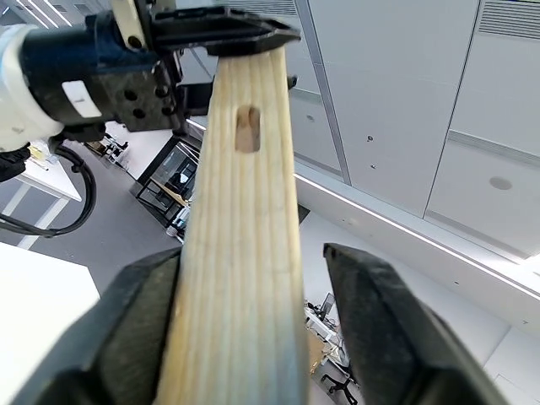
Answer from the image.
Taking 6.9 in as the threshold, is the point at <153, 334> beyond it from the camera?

no

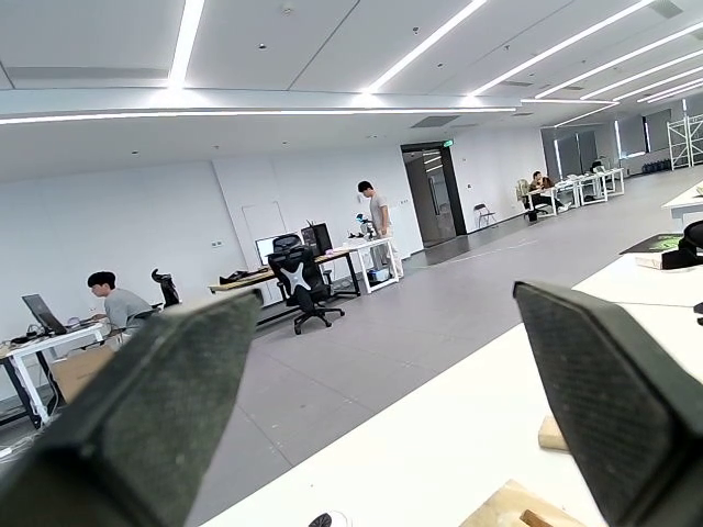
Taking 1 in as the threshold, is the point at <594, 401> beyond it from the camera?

yes

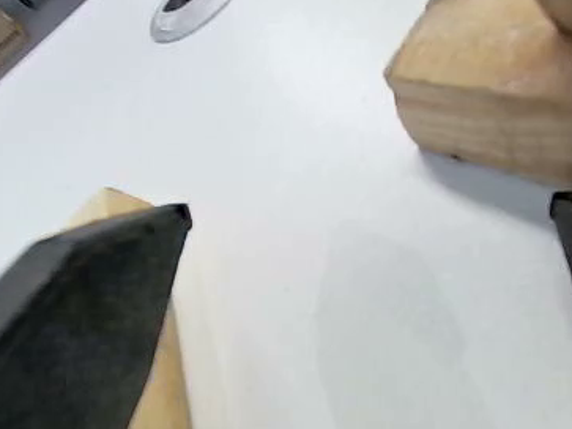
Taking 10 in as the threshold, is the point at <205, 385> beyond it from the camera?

no

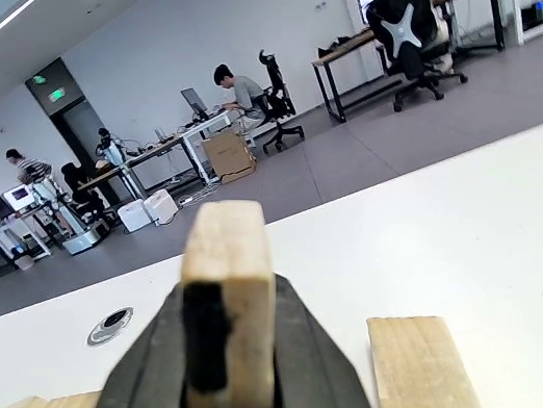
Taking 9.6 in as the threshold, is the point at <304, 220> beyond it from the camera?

yes

